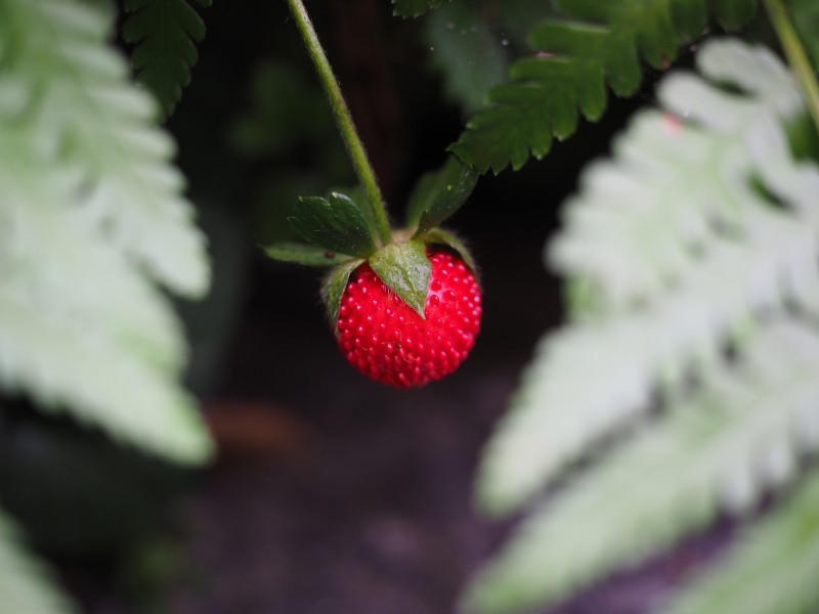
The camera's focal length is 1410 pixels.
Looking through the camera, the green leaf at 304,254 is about 12.4 centimetres away.
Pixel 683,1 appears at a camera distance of 12.7 centimetres.
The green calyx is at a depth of 12.1 centimetres.
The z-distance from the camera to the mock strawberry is 13.1 centimetres.
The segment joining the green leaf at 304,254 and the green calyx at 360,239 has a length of 0.6 centimetres.
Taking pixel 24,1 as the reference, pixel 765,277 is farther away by 3.4 centimetres.
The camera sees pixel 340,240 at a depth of 11.9 centimetres.
